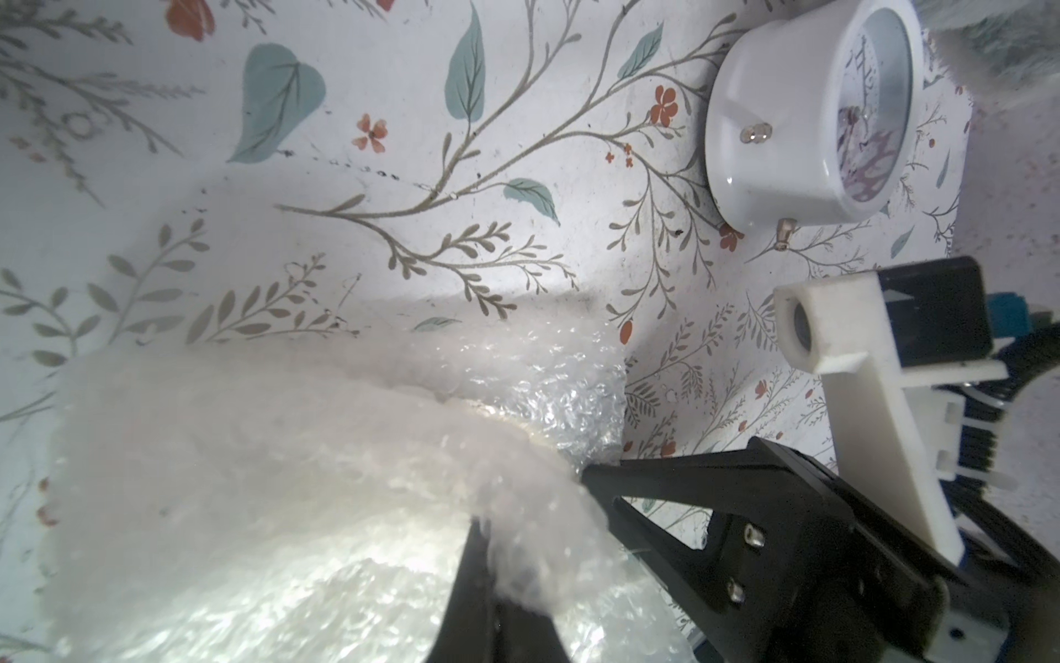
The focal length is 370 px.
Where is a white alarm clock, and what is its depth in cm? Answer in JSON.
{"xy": [815, 98], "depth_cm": 13.8}
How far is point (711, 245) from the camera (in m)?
0.19
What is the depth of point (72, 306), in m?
0.10
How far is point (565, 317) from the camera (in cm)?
16.3
